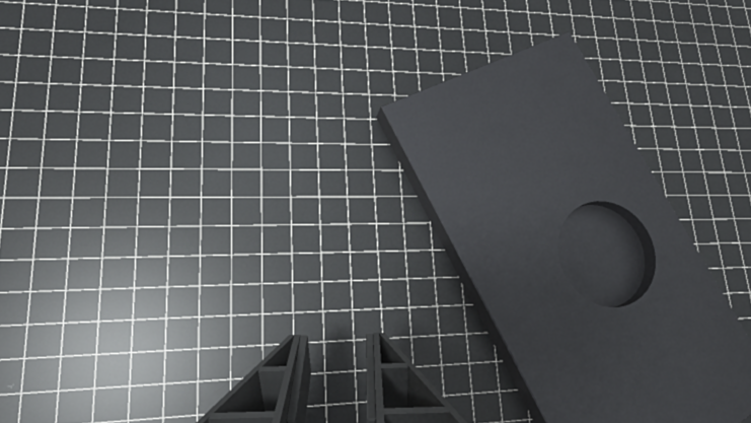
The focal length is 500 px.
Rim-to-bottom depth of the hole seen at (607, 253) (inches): 0.3 inches
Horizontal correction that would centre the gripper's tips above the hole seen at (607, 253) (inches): 5.0 inches
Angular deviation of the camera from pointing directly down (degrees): 18°
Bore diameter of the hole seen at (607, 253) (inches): 1.8 inches
